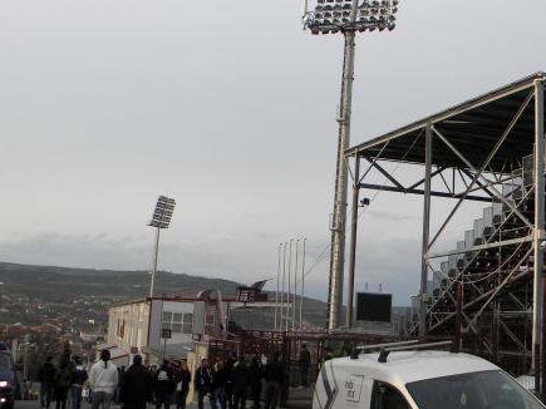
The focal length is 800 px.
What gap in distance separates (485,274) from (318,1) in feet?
62.8

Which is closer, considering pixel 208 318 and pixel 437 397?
pixel 437 397

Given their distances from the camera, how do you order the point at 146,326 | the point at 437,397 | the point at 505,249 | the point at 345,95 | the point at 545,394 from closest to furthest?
the point at 437,397 < the point at 545,394 < the point at 505,249 < the point at 345,95 < the point at 146,326

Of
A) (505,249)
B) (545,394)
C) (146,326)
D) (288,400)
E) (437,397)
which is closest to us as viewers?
(437,397)

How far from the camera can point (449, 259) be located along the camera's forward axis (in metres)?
30.6

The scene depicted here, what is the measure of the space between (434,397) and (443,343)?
512 cm

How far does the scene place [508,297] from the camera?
30.5 meters

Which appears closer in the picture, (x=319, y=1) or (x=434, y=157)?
(x=434, y=157)

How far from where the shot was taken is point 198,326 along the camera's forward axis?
2660 inches

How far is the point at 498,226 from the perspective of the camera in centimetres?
2765

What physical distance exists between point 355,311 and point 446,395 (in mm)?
22840

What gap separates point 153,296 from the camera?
65641mm

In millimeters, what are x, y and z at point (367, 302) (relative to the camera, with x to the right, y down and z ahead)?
(3701, 3864, 31212)

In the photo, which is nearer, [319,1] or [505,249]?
[505,249]

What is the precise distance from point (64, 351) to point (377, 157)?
1419 cm

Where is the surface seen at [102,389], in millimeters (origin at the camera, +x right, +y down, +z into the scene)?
(-3156, 3433, 15045)

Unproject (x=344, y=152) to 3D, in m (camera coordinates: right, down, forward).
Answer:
(3.05, -2.22, 33.80)

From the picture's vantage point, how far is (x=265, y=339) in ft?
85.4

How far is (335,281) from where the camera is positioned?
34.6 m

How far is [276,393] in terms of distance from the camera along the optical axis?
21.6m

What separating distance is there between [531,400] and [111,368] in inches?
352

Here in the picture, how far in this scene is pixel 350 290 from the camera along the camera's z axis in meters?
32.0

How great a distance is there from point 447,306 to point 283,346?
965 centimetres
